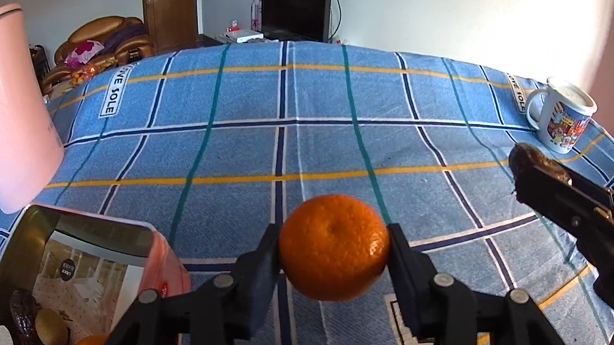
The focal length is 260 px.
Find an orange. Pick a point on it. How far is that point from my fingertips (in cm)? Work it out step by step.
Where the fingertips would meet: at (332, 232), depth ≈ 13.1 cm
Orange: at (335, 241), depth ≈ 9.2 cm
Forward = object depth - fingertip depth = 9.2 - 13.1 = -3.9 cm
Right of the fingertips ≈ 0.1 cm
Down from the fingertips ≈ -0.7 cm
Distance = √(forward² + right² + down²) = √((-3.9)² + 0.1² + (-0.7)²) = 4.0 cm
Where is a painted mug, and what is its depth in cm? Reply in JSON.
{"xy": [552, 126], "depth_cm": 29.4}
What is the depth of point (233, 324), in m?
0.061
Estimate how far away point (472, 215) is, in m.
0.195
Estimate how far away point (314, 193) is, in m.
0.200
